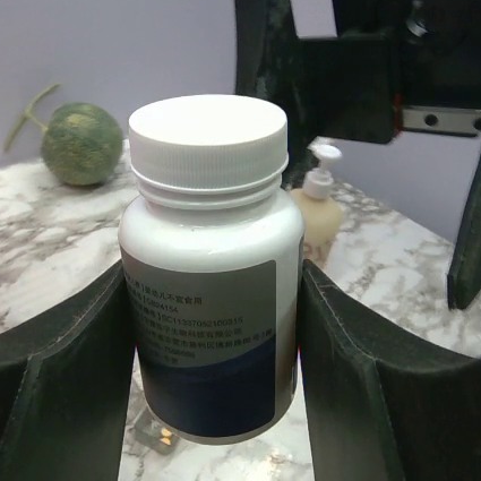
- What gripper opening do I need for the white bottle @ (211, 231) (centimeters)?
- 4.4cm
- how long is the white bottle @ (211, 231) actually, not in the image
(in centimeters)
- 9.7cm
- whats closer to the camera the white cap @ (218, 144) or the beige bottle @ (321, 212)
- The white cap
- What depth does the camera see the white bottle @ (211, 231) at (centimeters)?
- 10.1cm
